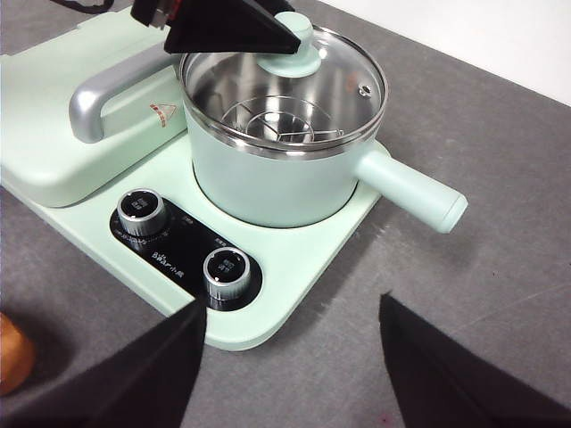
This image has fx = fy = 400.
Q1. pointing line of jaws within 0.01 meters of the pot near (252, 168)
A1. No

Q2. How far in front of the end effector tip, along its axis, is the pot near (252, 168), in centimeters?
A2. 17.1 centimeters

